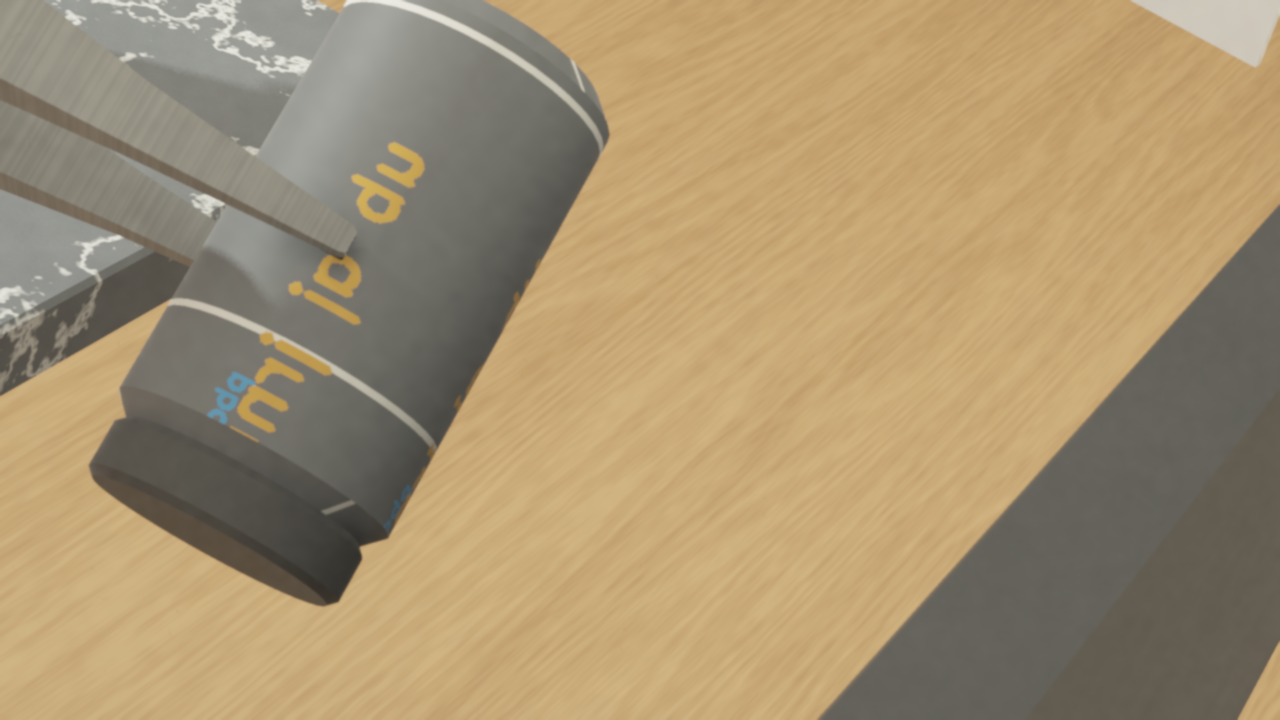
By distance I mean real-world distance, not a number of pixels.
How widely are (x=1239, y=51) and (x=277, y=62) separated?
363 mm

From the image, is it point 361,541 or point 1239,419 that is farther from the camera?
point 361,541

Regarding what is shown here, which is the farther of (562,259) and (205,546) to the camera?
(562,259)

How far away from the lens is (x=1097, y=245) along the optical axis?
3.08 metres

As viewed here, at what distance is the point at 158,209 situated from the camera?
2.140 ft

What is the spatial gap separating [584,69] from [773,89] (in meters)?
0.24

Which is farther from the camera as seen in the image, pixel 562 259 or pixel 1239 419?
pixel 562 259

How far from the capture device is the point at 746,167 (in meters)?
2.99

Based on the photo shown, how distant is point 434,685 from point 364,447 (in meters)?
1.58

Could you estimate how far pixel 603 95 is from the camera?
119.63 inches

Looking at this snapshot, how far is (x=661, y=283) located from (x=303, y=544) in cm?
216.5

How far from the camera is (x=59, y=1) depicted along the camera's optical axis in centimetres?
99.2

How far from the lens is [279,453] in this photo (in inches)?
22.74

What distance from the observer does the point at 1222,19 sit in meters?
1.03

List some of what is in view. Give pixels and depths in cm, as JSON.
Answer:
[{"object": "jar", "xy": [377, 340], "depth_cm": 58.7}]

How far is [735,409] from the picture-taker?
2593 millimetres

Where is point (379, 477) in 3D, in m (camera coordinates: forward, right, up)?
(0.592, -0.057, -0.026)

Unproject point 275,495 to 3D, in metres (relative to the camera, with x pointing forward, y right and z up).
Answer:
(0.580, -0.078, -0.029)
